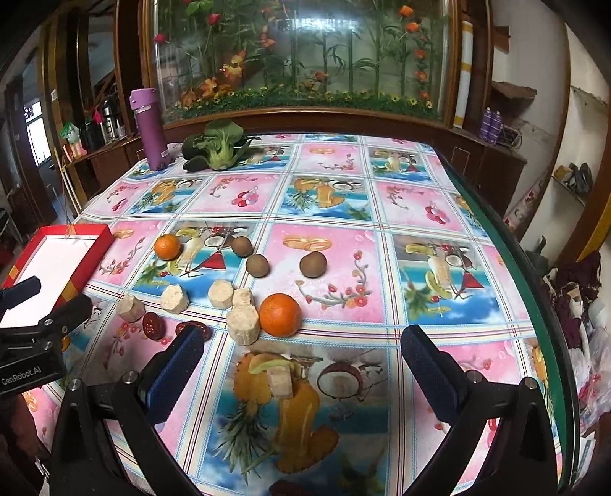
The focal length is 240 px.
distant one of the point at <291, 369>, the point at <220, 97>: point at <220, 97>
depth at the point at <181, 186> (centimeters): 37.9
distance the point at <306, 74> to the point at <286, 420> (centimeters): 137.6
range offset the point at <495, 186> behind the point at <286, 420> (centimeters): 87.9
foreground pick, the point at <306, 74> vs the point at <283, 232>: point at <283, 232>
